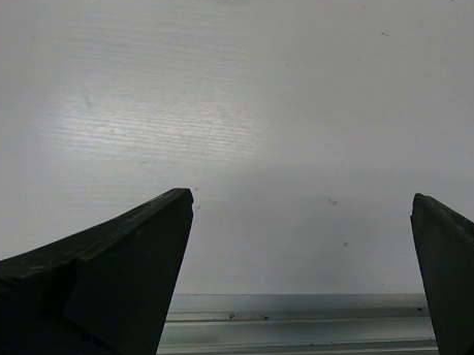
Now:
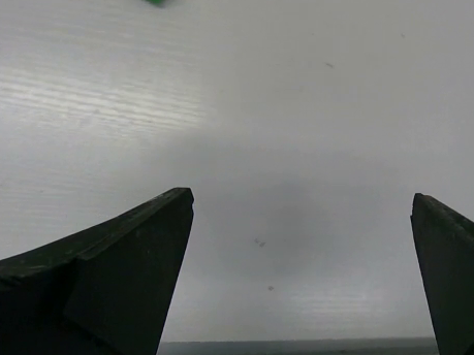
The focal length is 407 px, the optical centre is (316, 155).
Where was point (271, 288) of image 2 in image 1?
[346, 247]
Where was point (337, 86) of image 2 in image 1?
[394, 53]
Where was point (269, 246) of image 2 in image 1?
[341, 206]
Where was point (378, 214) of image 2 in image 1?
[444, 173]
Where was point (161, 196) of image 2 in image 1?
on the gripper
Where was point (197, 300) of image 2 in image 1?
[280, 258]
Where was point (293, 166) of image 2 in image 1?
[359, 131]
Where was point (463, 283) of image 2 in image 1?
on the gripper
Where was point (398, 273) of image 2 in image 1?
hidden
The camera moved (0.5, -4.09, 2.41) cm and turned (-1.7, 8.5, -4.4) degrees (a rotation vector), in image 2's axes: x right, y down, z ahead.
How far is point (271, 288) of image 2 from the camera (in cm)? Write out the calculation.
Same point in image 1: (346, 247)
Lens distortion: small
Without the rotation = (346, 247) rotated by (1.7, -8.5, 4.4) degrees = (279, 234)
Shift in y = 234 - 288 = -54 px
Pixels from centre = 234 - 155 = 79 px
Depth = (focal length × move down - pixels from centre × move ahead) / shift = (407 × (-4.09) - 79 × 2.41) / (-54) = (-1664.63 - 190.39) / (-54) = -1855.02 / (-54) = 34.4 cm
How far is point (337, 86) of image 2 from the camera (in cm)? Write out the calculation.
Same point in image 1: (394, 53)
Lens distortion: small
Without the rotation = (394, 53) rotated by (1.7, -8.5, 4.4) degrees = (341, 46)
Shift in y = 46 - 86 = -40 px
Pixels from centre = 46 - 155 = -109 px
Depth = (focal length × move down - pixels from centre × move ahead) / shift = (407 × (-4.09) - (-109) × 2.41) / (-40) = (-1664.63 - (-262.69)) / (-40) = -1401.94 / (-40) = 35.0 cm
